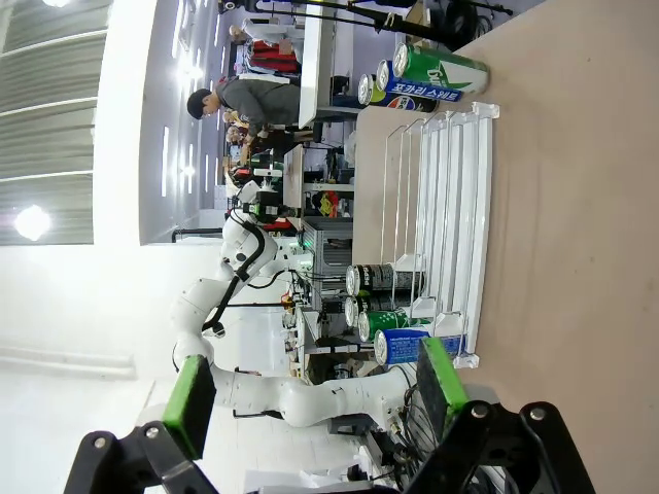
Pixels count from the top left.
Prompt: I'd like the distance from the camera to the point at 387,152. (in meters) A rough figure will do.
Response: Maybe 0.87 m.

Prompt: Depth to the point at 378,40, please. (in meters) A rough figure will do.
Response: Approximately 2.98 m.

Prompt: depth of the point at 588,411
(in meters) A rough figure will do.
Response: It's about 0.30 m away.

